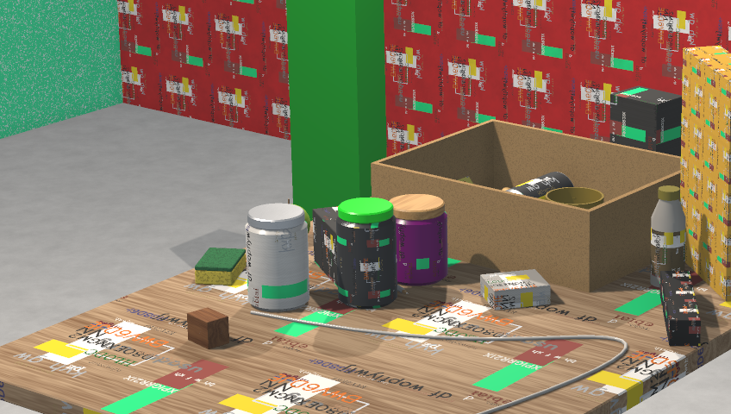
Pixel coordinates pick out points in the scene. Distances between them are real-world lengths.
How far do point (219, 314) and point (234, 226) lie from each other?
2.96 m

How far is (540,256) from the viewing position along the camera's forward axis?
10.869 feet

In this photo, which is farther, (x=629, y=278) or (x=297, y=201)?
(x=297, y=201)

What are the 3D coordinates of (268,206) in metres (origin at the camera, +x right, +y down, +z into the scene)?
(-0.136, -0.001, 3.244)

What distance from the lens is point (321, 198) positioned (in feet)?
16.41

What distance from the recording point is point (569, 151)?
360.5 centimetres

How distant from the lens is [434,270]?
3.31 meters

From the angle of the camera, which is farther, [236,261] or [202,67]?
[202,67]

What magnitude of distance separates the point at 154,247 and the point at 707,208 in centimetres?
283.4

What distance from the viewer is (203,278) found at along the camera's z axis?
3.34 m

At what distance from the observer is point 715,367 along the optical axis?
16.572ft

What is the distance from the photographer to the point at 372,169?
137.19 inches

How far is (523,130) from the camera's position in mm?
3654

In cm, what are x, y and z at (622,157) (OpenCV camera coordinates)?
(39.2, -7.6, 354.0)

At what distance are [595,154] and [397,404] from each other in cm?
80.9

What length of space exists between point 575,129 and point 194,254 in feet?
3.51

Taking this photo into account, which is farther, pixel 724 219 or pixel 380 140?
pixel 380 140
